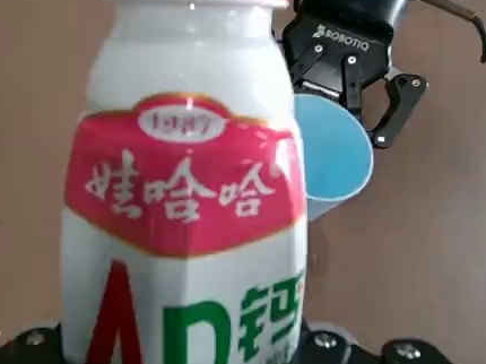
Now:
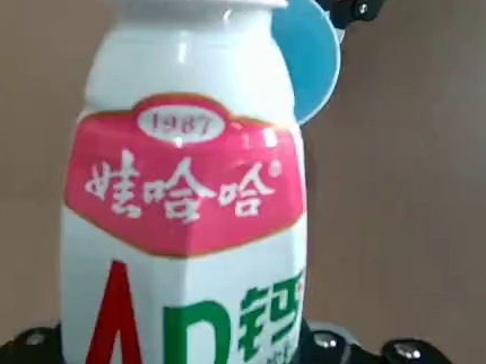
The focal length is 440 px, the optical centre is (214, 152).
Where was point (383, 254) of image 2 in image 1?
[379, 341]
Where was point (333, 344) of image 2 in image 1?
on the gripper
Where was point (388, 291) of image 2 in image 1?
out of view
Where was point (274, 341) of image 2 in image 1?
moved
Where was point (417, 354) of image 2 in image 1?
on the gripper
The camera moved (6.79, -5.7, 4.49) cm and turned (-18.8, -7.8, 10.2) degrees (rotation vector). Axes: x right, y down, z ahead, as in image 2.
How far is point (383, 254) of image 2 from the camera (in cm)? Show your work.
Same point in image 1: (379, 341)
Lens distortion: small
Without the rotation = (379, 341) rotated by (18.8, 7.8, -10.2) degrees = (455, 157)
Parallax in y = 157 − 254 = -97 px
Pixels from centre = 157 − 152 = 5 px
Depth = (focal length × move down − pixels from centre × move ahead) / parallax = (440 × (-5.7) − 5 × 4.49) / (-97) = (-2508 − 22.45) / (-97) = -2530.45 / (-97) = 26.1 cm
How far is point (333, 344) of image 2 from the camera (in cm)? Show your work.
Same point in image 1: it moves with the camera, so can't triangulate
Depth by eye ≈ 10.2 cm
